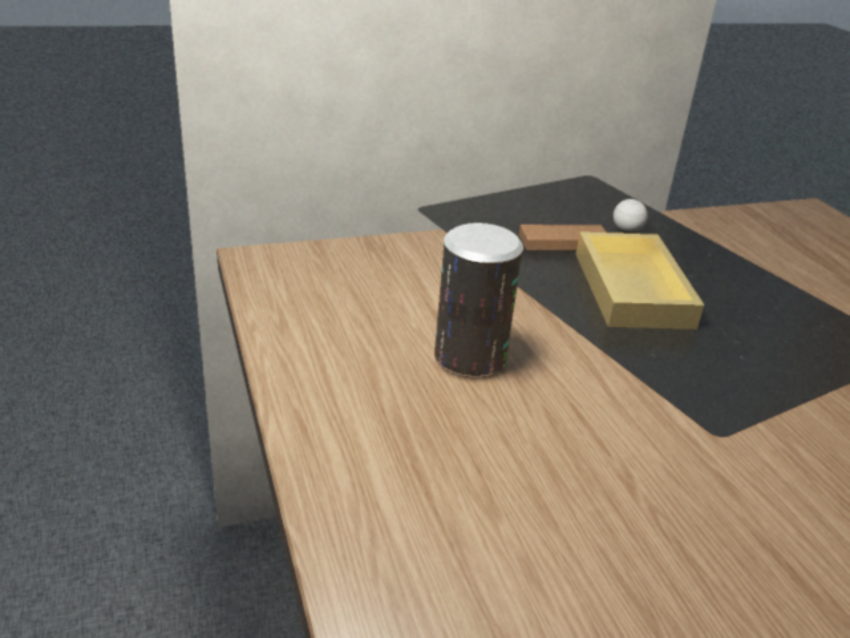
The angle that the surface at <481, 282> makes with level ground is 90 degrees.
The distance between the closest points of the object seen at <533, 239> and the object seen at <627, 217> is 2.2 cm.
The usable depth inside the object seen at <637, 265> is 2.0 cm.
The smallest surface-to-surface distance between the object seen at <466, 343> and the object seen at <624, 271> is 12.3 cm.
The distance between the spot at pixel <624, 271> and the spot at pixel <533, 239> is 11.0 cm.
